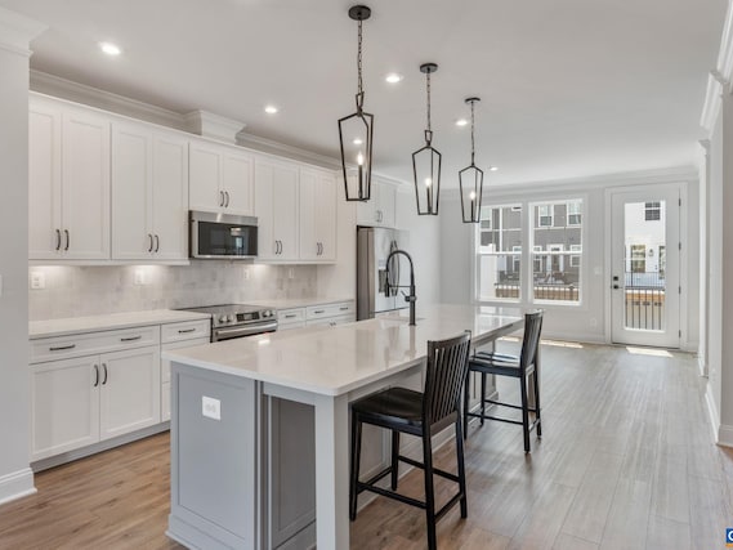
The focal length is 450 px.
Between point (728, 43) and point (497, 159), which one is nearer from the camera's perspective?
point (728, 43)

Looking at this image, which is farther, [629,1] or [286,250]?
[286,250]

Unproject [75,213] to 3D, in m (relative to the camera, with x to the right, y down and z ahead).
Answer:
(-2.01, -0.43, 3.10)

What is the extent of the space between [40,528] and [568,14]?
3836 millimetres

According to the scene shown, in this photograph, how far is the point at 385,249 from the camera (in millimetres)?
5693

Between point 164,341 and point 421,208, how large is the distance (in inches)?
207

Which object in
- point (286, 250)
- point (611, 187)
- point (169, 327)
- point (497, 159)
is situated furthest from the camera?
point (611, 187)

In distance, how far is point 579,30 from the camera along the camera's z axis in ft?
8.76

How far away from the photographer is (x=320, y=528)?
1.69 meters

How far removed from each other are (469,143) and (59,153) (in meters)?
3.92

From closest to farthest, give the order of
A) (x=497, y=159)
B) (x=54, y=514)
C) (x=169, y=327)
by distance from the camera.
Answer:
(x=54, y=514)
(x=169, y=327)
(x=497, y=159)

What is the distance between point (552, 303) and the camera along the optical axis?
7.67 m

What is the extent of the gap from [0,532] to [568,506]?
289cm

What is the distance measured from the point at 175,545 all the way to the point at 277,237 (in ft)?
10.4

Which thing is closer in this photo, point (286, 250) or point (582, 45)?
point (582, 45)

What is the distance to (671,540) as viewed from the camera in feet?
7.06

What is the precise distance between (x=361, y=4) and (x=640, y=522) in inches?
118

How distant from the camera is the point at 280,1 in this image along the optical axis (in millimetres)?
2352

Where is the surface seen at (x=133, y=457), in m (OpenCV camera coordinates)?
(-1.58, 1.24, 3.04)

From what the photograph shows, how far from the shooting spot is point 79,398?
9.60 ft

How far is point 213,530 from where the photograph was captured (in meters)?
2.00

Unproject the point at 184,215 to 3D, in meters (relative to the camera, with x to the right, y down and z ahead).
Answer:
(-1.56, -0.51, 3.86)

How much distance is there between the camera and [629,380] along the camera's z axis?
5012 millimetres
